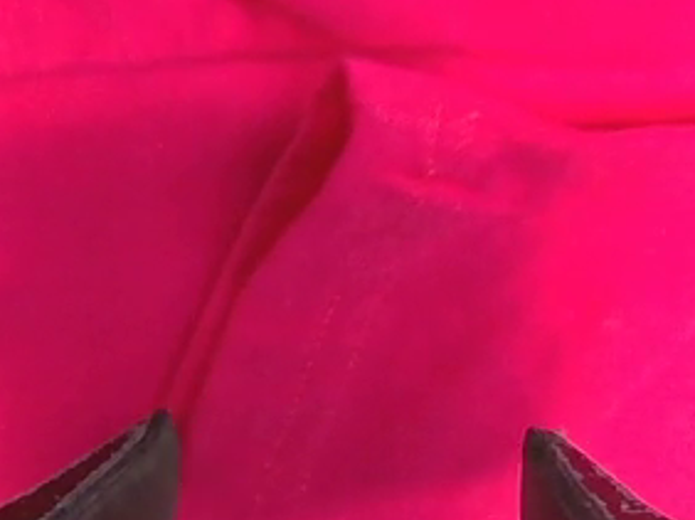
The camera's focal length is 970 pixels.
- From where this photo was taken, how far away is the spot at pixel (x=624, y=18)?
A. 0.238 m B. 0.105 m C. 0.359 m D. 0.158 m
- D.
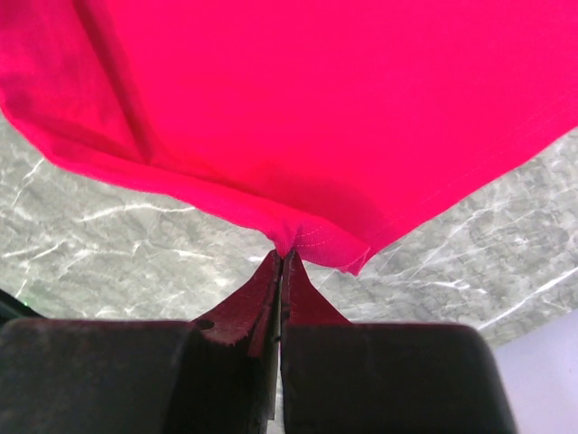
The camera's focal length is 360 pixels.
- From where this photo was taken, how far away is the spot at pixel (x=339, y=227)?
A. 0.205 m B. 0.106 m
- A.
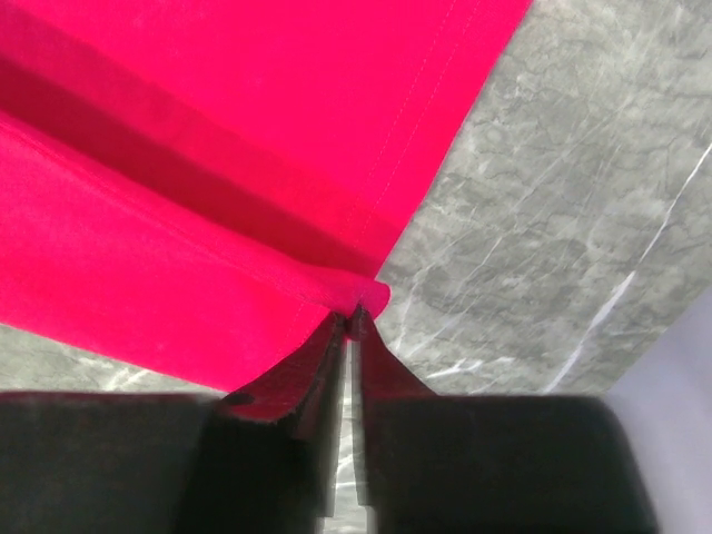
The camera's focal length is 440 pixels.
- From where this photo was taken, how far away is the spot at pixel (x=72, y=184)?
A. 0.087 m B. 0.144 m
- B.
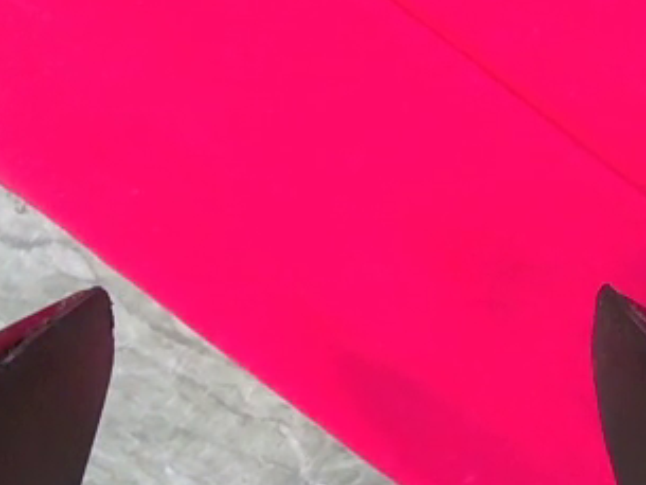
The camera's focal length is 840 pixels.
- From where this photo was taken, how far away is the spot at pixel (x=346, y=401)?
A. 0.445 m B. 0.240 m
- B.
